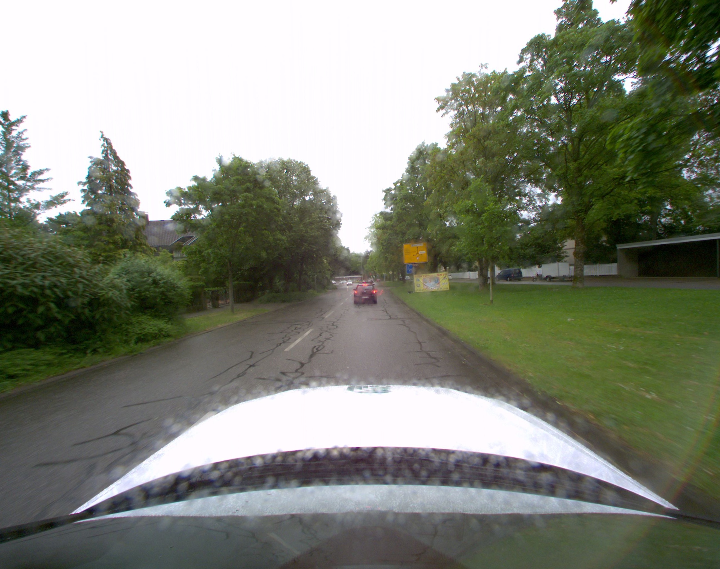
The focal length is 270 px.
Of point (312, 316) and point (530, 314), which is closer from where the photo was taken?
point (530, 314)

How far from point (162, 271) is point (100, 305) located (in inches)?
91.6

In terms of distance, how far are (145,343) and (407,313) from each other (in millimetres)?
10115

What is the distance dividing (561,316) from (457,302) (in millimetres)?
6417

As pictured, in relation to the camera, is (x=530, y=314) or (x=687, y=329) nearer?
(x=687, y=329)

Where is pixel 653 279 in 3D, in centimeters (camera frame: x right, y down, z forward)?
(2409, -32, 2248)

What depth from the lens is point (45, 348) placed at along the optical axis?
5.63 meters

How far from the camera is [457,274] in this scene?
70678 millimetres

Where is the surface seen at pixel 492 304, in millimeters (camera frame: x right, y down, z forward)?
(5901, 983, 12421)

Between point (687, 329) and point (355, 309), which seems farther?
point (355, 309)

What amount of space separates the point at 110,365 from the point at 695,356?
1118 centimetres

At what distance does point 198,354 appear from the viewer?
650 cm

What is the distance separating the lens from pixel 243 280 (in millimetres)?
27663

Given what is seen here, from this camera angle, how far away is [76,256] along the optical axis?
6.37 m

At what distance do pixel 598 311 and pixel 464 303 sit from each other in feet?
18.4

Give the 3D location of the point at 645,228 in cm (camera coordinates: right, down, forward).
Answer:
(2870, -551, 2755)

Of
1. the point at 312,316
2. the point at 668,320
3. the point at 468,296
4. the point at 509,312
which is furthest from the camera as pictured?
the point at 468,296

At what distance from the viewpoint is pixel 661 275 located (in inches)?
1013

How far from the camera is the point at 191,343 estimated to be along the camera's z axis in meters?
7.96

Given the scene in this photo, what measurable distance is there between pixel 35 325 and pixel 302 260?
2821cm

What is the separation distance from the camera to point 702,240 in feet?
73.2

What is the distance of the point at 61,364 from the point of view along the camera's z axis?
18.8 ft

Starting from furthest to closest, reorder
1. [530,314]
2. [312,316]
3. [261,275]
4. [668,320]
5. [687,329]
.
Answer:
1. [261,275]
2. [312,316]
3. [530,314]
4. [668,320]
5. [687,329]
